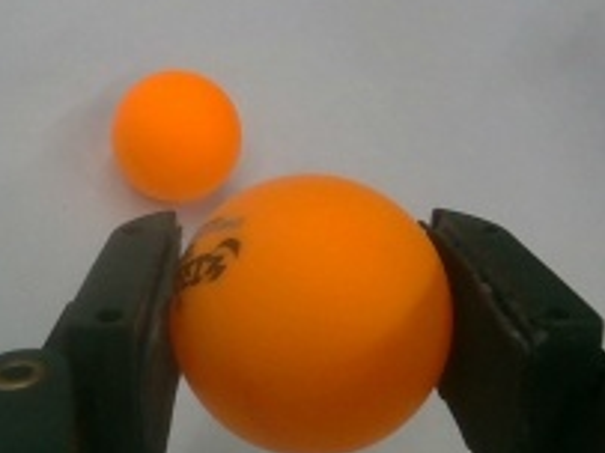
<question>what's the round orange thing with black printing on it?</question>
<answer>a ball, like a ping pong ball</answer>
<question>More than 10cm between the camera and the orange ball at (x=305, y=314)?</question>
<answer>no</answer>
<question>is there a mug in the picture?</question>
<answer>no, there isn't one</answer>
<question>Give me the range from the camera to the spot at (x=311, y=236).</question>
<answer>Maybe 7.0cm.</answer>
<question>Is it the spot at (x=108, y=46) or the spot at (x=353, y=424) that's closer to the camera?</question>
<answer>That's the spot at (x=353, y=424).</answer>
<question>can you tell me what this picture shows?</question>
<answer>a dark gripper is holding an orange ball with black markings, and another orange ball sits behind it on a plain pale grey-white surface.</answer>
